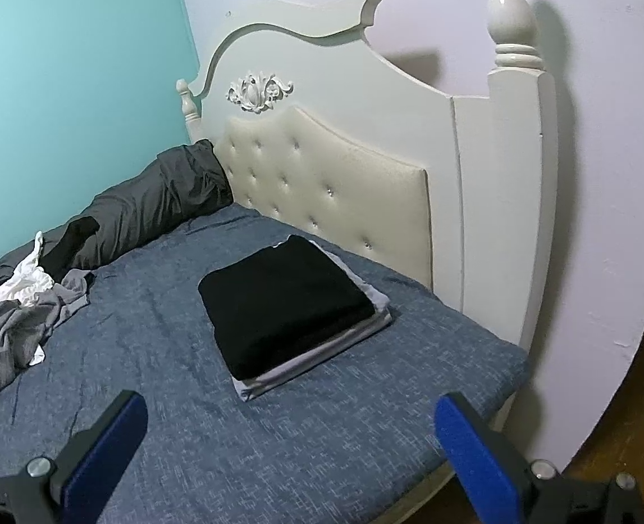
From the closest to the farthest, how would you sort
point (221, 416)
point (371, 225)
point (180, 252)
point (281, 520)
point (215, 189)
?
1. point (281, 520)
2. point (221, 416)
3. point (371, 225)
4. point (180, 252)
5. point (215, 189)

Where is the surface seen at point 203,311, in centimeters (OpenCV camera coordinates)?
(-25.7, 10.5, 71.2)

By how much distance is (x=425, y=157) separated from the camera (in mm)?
486

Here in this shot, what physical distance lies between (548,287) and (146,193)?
123.4 cm

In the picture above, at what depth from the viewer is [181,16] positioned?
1.180m

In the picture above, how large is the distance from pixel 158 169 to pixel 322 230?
0.765 meters

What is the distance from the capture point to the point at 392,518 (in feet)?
1.299

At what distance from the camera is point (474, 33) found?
0.393m

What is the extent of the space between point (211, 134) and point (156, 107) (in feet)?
1.211

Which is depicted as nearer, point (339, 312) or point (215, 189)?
point (339, 312)

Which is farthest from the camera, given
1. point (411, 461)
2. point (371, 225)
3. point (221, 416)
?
point (371, 225)

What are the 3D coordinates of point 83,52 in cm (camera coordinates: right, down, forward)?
(-97.0, -93.2, 99.6)

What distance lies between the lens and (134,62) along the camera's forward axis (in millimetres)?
1148

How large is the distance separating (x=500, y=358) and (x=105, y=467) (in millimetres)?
459

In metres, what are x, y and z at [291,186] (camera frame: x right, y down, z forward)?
(-0.073, -0.189, 0.842)

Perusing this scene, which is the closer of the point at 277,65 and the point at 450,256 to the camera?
the point at 450,256

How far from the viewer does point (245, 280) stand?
602 millimetres

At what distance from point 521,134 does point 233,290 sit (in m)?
0.502

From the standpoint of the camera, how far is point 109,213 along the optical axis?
110.5 centimetres

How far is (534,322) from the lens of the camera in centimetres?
46.2

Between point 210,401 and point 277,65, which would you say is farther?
point 277,65

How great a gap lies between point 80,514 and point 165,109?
5.194 feet

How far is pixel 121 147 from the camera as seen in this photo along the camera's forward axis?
1243 mm
